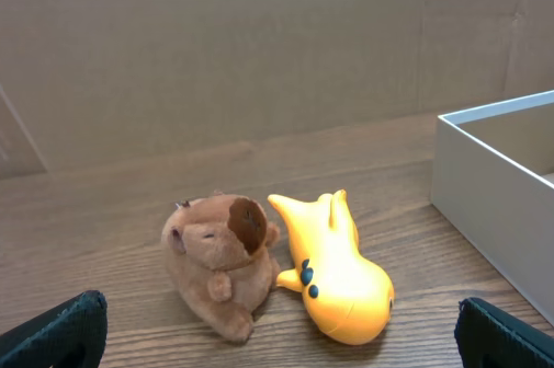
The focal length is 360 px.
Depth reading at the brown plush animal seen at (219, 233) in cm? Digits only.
24.6
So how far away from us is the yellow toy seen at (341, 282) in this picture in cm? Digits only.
23.8
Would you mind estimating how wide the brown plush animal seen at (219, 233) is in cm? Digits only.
9.7
